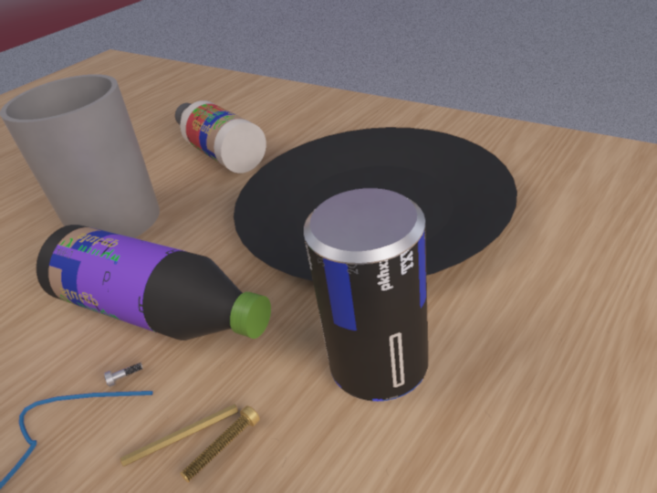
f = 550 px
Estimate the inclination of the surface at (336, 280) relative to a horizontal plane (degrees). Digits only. 90
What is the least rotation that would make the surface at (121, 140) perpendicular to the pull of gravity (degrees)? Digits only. 88
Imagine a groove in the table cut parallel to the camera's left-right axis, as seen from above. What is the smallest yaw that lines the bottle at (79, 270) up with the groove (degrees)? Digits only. 27
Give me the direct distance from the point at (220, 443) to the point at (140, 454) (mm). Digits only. 51
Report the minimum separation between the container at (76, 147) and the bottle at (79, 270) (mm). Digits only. 33
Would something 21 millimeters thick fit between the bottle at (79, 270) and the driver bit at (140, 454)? yep
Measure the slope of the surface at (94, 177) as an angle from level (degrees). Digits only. 88
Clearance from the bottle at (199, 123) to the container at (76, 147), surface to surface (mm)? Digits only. 73
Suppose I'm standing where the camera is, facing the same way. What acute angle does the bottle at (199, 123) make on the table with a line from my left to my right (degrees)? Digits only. 51
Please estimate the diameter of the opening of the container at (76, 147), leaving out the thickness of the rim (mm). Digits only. 89
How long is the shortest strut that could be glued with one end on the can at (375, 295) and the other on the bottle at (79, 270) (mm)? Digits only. 47
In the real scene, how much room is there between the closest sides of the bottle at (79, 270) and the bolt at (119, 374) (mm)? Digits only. 23
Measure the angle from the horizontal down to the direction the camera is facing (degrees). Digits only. 38
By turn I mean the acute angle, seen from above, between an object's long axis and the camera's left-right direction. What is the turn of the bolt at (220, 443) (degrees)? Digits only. 48
